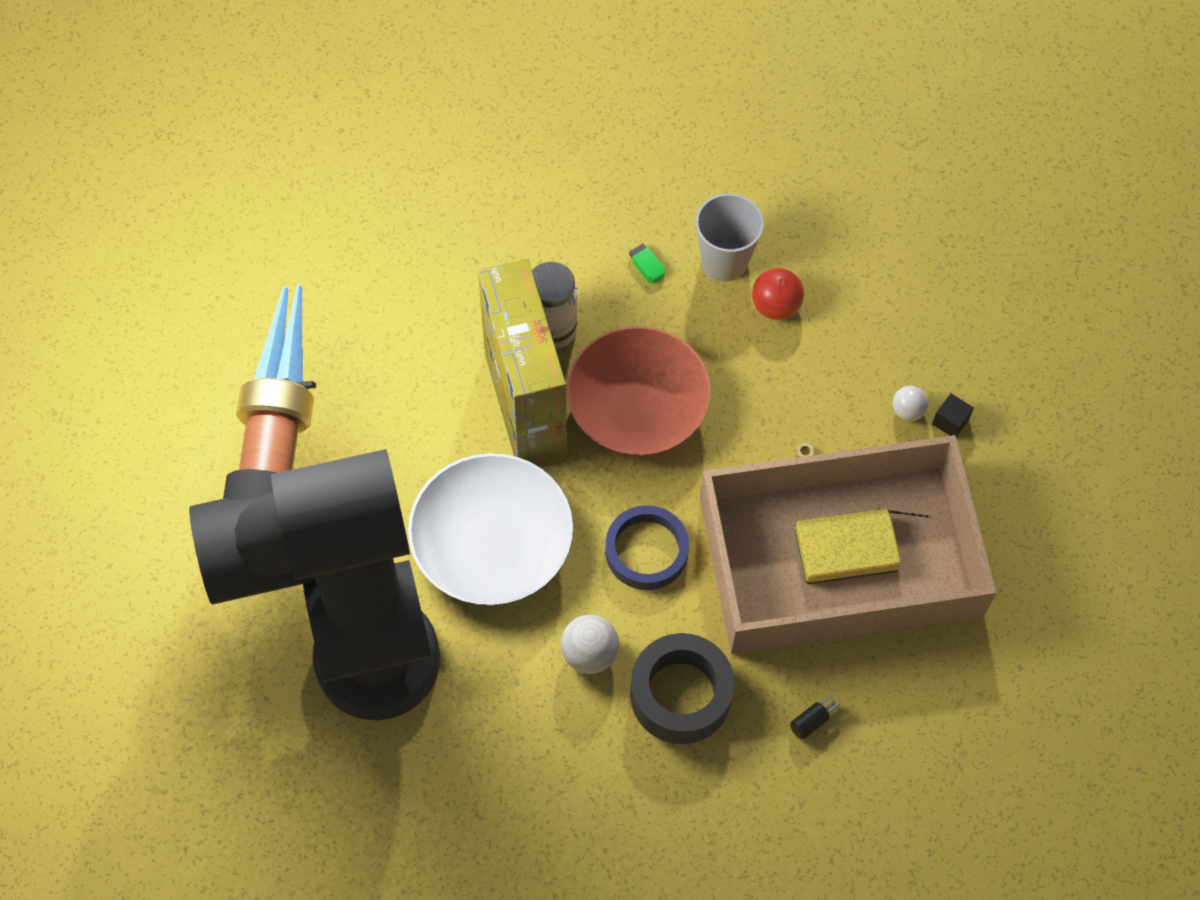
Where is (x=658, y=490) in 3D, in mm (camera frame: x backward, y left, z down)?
(-2444, -70, 48)

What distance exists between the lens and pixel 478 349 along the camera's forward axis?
252.3 cm

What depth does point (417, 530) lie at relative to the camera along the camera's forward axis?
2.38 meters

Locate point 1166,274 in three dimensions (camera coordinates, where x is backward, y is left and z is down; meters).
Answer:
(-2.579, -0.714, -0.221)

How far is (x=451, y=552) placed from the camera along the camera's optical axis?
7.877 feet

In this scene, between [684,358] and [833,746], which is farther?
[684,358]

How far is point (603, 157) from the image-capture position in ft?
8.68

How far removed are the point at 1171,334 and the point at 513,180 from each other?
850 millimetres

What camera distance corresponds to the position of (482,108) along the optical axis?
2675mm

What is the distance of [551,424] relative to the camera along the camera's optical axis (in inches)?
92.72

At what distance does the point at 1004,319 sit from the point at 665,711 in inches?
26.86

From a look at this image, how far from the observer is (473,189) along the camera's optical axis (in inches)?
103.22

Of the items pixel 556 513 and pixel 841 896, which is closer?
pixel 841 896

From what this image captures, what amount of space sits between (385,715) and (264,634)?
0.587 ft

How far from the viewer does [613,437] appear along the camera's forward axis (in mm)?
2462

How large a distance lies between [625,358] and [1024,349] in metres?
0.49

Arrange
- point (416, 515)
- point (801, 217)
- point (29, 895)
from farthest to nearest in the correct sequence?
point (801, 217) → point (416, 515) → point (29, 895)
